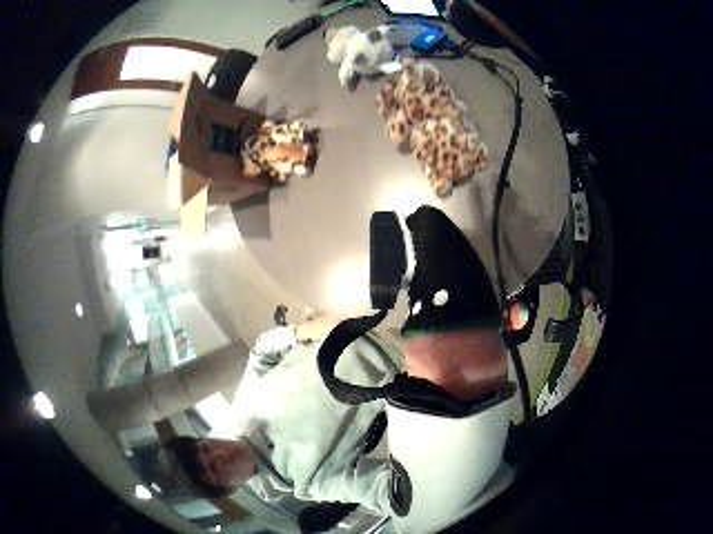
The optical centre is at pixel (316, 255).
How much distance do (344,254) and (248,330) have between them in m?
2.376

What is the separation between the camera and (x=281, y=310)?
641mm

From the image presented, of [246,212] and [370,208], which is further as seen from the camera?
[246,212]

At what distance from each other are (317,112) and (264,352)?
776mm

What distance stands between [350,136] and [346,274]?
0.251 metres

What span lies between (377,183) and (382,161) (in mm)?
38

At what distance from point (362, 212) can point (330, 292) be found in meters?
0.166

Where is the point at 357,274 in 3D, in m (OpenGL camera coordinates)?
(0.073, -0.035, -0.301)

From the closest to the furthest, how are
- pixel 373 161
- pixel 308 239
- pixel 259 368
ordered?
pixel 373 161
pixel 308 239
pixel 259 368

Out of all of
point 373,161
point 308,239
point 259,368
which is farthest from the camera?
point 259,368

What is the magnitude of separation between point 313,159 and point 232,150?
0.575 feet

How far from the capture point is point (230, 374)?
211.8cm

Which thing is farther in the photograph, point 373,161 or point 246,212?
point 246,212

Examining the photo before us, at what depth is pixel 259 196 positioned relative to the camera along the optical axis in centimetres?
43.6

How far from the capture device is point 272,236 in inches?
16.44

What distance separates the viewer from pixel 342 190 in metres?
0.294

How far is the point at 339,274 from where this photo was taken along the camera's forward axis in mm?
322

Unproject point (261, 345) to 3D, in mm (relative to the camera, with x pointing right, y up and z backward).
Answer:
(-213, -358, -612)

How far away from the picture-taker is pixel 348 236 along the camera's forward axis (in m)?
0.301

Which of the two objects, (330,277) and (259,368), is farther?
(259,368)

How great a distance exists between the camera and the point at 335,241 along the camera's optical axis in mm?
318

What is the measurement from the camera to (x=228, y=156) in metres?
0.304

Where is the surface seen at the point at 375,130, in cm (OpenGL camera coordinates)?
(9.8, 20.9, -23.8)
